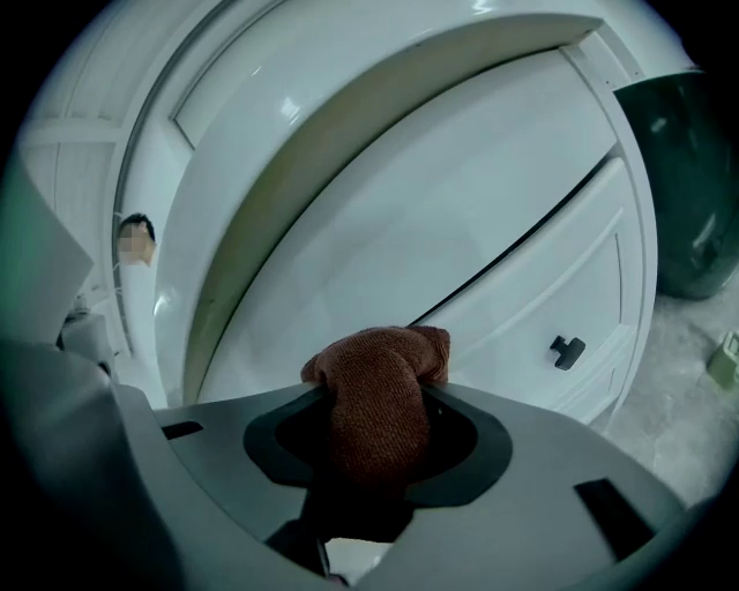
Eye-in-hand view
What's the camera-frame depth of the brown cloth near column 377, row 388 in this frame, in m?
around 0.074 meters
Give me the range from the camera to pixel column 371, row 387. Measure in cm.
around 7.4 centimeters
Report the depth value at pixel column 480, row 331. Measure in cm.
around 10.3 centimeters
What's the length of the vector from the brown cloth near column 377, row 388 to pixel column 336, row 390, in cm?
around 2.0 centimeters
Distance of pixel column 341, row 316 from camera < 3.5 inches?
no
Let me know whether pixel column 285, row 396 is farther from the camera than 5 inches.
no
